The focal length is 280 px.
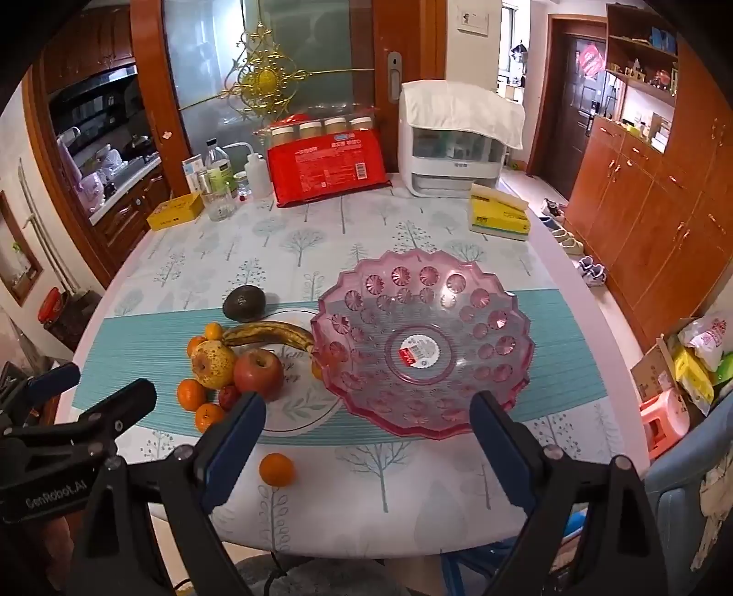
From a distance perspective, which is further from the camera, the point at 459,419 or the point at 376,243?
the point at 376,243

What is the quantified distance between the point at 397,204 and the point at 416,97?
10.44 inches

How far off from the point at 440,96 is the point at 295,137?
0.350 metres

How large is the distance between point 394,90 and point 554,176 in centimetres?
284.5

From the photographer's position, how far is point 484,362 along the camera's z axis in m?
0.340

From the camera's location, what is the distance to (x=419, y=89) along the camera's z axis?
447 millimetres

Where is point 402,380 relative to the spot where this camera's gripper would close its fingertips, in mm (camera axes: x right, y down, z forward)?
(44, 48, 225)

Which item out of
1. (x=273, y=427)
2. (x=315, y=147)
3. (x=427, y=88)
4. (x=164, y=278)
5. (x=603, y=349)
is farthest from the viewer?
(x=315, y=147)

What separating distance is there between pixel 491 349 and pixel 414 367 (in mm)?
107

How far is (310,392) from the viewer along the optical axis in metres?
0.351

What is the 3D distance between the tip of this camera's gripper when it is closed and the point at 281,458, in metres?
0.209

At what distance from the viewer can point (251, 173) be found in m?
0.643

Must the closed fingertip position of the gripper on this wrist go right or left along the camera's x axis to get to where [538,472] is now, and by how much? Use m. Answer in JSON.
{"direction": "right", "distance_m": 0.051}

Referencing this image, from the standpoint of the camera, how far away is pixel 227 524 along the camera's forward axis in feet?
0.769

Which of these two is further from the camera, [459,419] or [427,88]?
[427,88]

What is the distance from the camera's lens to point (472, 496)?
256mm

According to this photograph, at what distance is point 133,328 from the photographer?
16.61 inches

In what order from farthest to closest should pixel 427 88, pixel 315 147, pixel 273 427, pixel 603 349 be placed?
pixel 315 147 > pixel 427 88 > pixel 603 349 > pixel 273 427

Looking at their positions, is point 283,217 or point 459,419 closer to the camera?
point 459,419

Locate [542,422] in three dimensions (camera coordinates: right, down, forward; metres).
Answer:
(0.235, 0.143, 0.302)

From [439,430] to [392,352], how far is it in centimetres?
15.2

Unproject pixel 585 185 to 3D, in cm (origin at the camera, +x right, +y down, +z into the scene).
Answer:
(165.8, -98.5, 147.1)

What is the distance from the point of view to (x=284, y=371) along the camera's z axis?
1.215 feet

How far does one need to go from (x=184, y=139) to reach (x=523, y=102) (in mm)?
3374

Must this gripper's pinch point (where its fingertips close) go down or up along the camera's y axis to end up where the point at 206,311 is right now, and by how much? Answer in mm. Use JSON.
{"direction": "up", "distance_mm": 45}

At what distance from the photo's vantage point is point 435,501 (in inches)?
10.16

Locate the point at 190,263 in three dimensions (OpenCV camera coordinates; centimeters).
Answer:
(-39.8, -11.7, 53.2)
